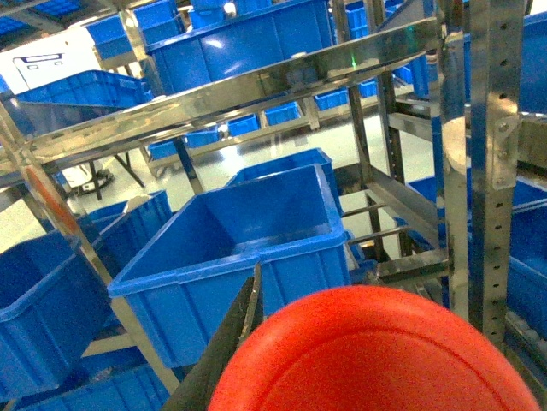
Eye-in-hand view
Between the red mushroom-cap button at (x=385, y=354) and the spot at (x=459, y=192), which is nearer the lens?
the red mushroom-cap button at (x=385, y=354)
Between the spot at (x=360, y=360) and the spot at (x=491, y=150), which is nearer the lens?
the spot at (x=360, y=360)
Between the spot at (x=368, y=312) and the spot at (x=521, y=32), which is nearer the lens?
the spot at (x=368, y=312)
